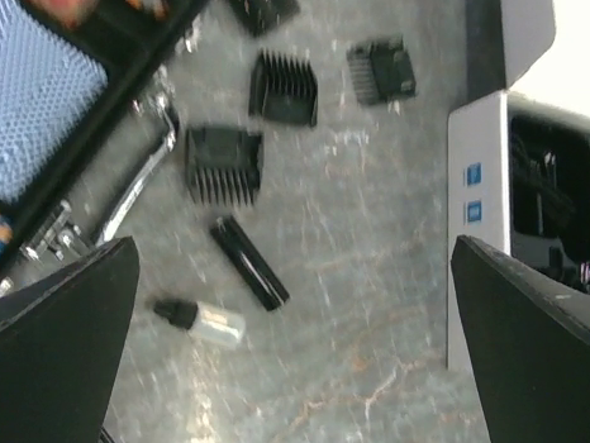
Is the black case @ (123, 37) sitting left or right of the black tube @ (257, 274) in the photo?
left
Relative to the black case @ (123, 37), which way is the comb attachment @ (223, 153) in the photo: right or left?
right
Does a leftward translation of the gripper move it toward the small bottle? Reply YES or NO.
YES
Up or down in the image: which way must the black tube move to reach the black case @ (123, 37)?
up
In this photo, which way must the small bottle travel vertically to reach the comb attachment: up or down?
up
